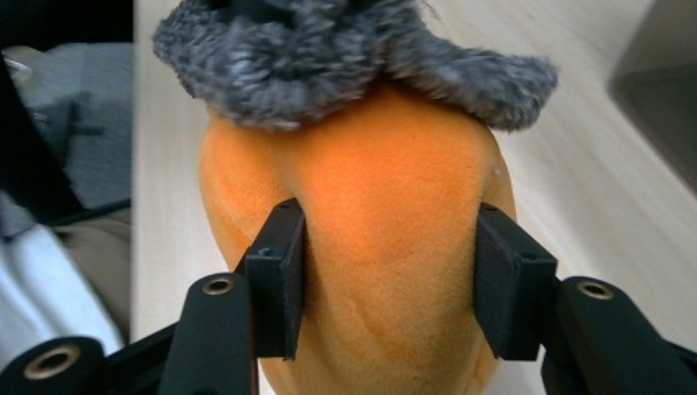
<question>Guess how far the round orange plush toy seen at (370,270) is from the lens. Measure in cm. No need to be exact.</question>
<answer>8 cm</answer>
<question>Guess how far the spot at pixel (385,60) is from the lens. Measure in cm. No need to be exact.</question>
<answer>8 cm</answer>
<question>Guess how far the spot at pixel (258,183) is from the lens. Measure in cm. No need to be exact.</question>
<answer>9 cm</answer>
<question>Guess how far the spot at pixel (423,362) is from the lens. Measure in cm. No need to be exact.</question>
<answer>8 cm</answer>
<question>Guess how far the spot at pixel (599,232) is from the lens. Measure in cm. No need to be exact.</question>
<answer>20 cm</answer>
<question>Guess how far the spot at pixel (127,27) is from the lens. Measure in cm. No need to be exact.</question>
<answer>122 cm</answer>
